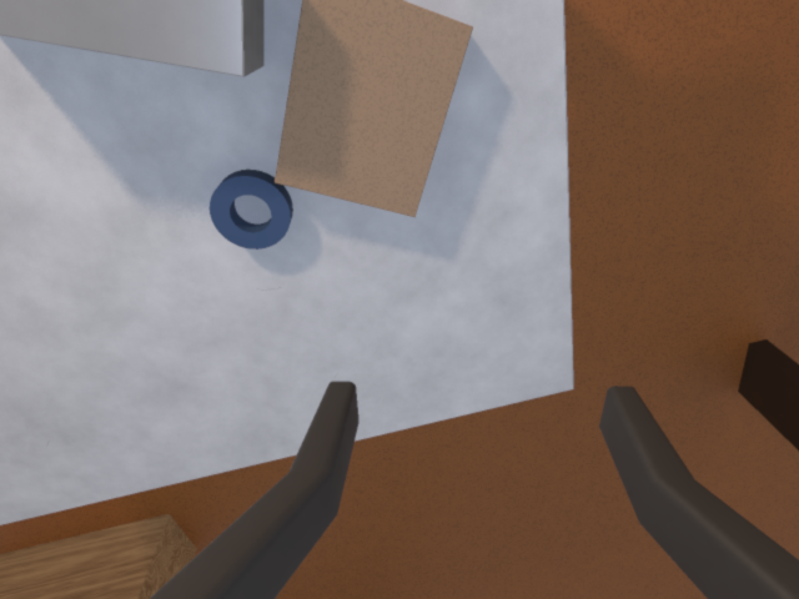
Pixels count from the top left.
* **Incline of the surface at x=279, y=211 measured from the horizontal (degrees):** 0
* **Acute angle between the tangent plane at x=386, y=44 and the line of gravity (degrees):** 90
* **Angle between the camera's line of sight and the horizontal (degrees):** 59
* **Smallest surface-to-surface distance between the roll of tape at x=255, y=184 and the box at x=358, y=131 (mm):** 7
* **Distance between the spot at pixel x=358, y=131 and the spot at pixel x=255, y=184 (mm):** 94
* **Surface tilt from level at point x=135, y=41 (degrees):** 0
